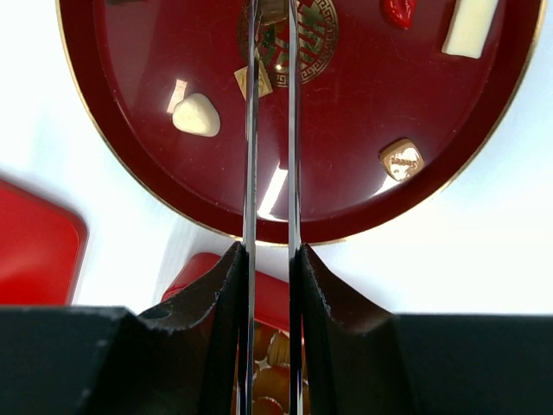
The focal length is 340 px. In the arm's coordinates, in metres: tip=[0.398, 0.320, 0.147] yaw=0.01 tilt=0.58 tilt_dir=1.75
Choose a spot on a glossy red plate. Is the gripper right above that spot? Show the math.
Glossy red plate: at (381, 86)
Where the gripper would land: (291, 185)
Error right in the image ≈ 0.062 m
Error up in the image ≈ 0.073 m
Image right, in the arm's axes = (cos(yaw), sin(yaw)) = (cos(0.01), sin(0.01)) = (1.000, 0.010)
Image up, in the arm's axes = (-sin(yaw), cos(yaw)) = (-0.010, 1.000)
Move = error right · image right + error up · image up = 0.062 · (1.000, 0.010) + 0.073 · (-0.010, 1.000) = (0.061, 0.074) m
Goal = tip + move = (0.398, 0.320) + (0.061, 0.074) = (0.459, 0.394) m
Distance to move = √(0.061² + 0.074²) = 0.096 m
Lined up (within 0.02 m)? 0.096 ≥ 0.02, so no
